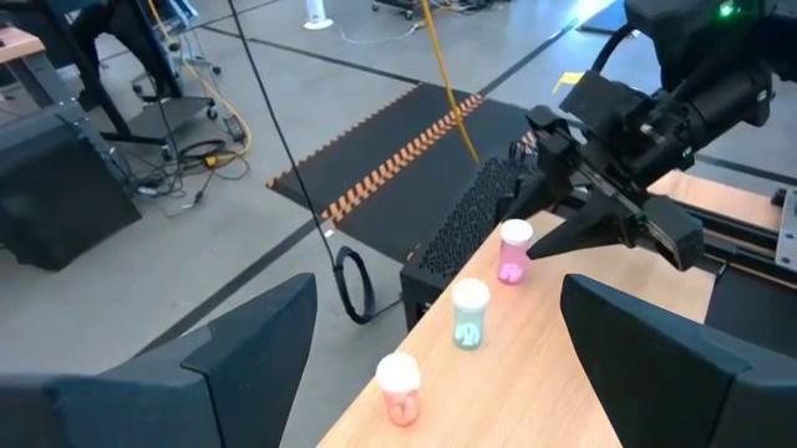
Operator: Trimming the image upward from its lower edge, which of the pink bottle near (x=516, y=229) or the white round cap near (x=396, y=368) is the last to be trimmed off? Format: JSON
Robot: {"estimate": "the pink bottle"}
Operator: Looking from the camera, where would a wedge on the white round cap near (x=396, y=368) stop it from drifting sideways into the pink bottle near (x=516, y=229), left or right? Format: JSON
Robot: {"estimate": "right"}
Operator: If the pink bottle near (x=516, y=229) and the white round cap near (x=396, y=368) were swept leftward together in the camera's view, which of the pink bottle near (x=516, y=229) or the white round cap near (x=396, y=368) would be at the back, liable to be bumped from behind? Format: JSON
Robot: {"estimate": "the pink bottle"}
